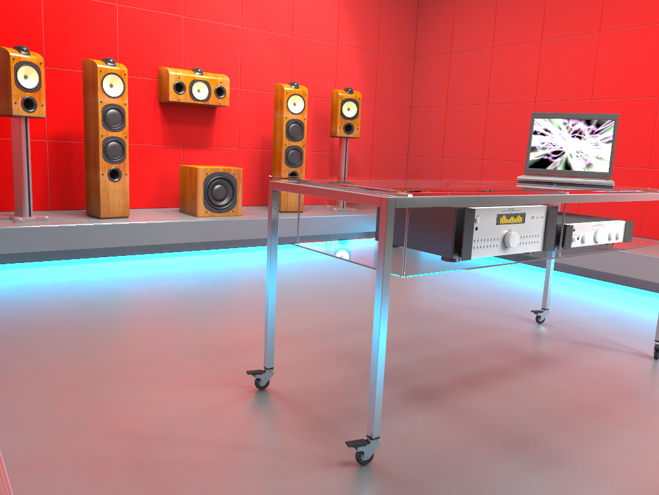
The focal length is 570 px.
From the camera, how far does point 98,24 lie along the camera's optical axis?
411 cm

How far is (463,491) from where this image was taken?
1.35 m

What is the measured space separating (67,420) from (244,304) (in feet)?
4.27

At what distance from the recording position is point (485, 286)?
137 inches

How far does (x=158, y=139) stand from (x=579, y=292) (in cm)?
324

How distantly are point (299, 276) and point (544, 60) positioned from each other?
2.88 m

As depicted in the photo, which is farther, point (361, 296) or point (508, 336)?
point (361, 296)

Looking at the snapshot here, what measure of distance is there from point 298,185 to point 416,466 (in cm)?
81

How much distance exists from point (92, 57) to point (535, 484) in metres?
4.02

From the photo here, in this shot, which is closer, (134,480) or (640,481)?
(134,480)

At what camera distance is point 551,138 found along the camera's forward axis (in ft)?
7.90

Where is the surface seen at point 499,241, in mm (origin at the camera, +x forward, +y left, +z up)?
(1659, -495, 18)

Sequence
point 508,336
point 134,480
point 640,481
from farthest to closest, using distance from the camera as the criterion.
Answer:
point 508,336 → point 640,481 → point 134,480

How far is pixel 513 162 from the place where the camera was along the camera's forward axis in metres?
5.02

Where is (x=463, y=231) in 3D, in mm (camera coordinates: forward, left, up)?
(1588, -371, 44)

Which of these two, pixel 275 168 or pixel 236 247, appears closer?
pixel 236 247

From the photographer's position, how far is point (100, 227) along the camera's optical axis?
11.8ft

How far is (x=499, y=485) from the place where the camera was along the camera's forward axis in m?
1.38

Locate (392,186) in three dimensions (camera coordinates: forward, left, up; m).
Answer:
(1.49, -0.16, 0.16)

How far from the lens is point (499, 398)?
6.14ft

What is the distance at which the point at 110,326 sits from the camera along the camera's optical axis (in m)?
2.41

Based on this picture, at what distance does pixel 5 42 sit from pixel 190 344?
284 centimetres

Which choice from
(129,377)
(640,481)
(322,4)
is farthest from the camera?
(322,4)
